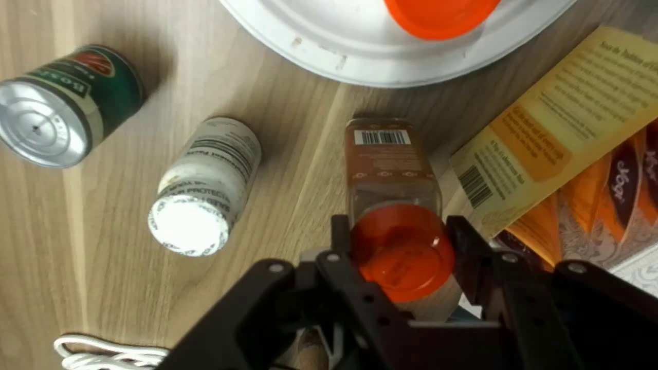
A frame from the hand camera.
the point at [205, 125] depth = 0.23 m
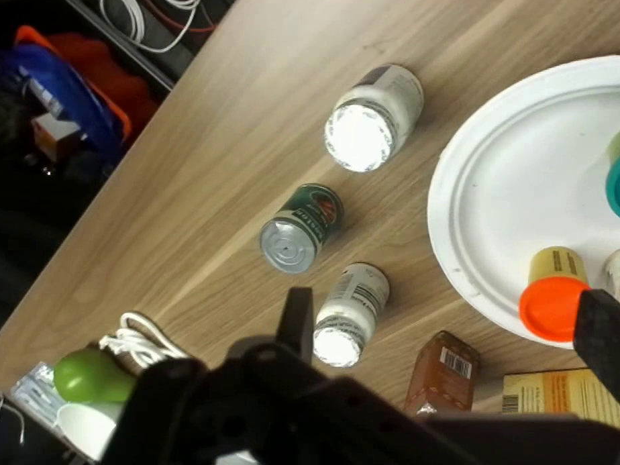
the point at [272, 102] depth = 0.38 m
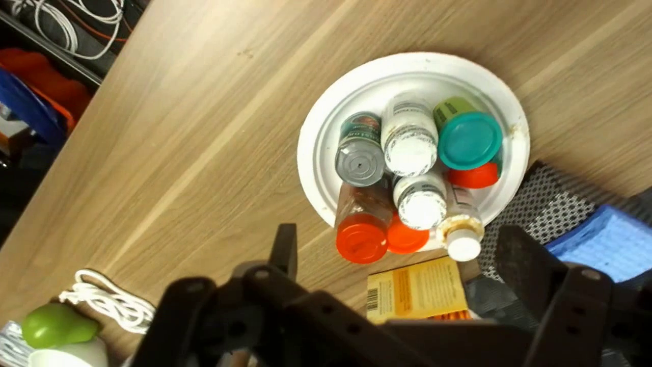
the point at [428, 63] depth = 0.31 m
